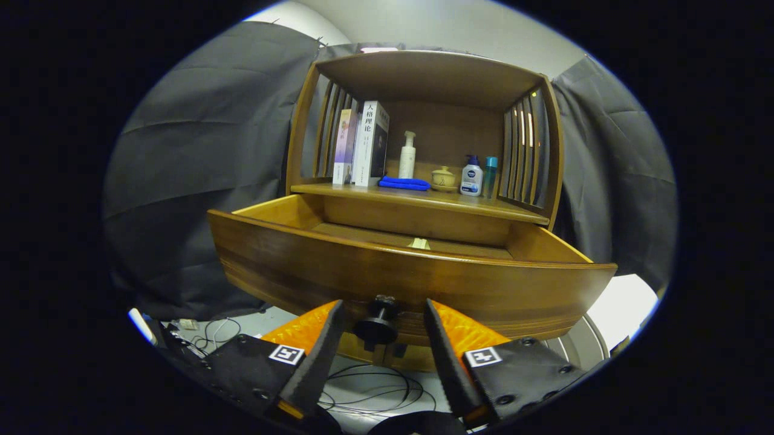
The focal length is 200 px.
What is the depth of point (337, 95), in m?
0.44
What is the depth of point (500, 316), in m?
0.14
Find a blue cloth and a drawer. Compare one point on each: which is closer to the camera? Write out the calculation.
Blue cloth: pixel (401, 183), depth ~ 51.2 cm
Drawer: pixel (312, 249), depth ~ 15.3 cm
Comparison: 15.3 < 51.2
Closer to the camera: drawer
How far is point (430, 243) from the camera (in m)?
0.45
